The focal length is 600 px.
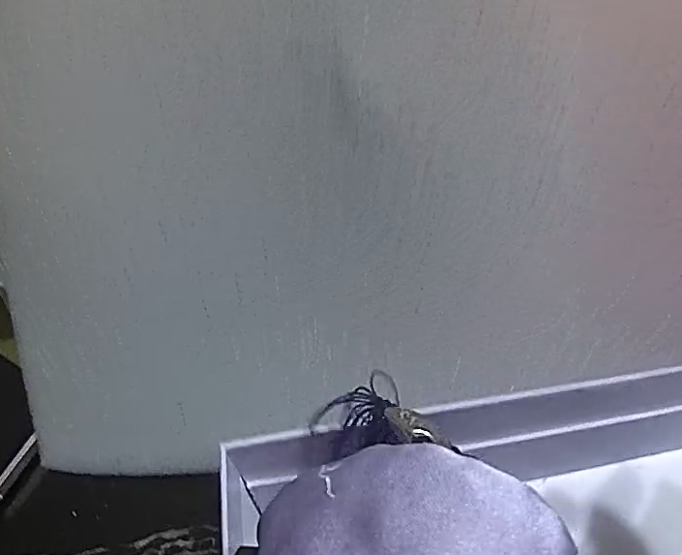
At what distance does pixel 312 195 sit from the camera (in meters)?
0.182

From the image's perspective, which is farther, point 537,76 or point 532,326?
point 532,326

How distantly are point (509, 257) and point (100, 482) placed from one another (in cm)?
18.9

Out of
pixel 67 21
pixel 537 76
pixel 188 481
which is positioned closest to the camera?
pixel 537 76

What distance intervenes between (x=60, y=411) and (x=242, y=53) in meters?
0.158

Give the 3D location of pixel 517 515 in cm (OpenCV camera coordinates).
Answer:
(3.1, 4.1, 9.4)

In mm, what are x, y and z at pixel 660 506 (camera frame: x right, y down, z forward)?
(121, 83, 190)

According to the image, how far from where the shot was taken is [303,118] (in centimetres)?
17.4

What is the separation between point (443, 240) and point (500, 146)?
1.34 inches

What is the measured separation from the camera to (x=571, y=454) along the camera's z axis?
0.191 m

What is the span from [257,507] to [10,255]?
0.139 meters

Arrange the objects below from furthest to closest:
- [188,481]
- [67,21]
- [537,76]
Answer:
[188,481], [67,21], [537,76]

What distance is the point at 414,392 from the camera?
20.1cm

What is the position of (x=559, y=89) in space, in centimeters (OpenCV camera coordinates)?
(6.0, -5.6, 15.7)

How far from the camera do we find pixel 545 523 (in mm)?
95

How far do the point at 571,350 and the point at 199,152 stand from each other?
5.42 inches

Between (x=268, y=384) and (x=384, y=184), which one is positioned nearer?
(x=384, y=184)

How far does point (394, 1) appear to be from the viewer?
0.156 meters

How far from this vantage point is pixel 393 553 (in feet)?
0.289

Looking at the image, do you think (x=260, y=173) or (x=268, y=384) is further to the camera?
(x=268, y=384)

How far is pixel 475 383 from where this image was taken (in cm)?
19.7

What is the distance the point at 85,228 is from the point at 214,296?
5.5 cm

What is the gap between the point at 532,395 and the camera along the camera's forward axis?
6.66 inches
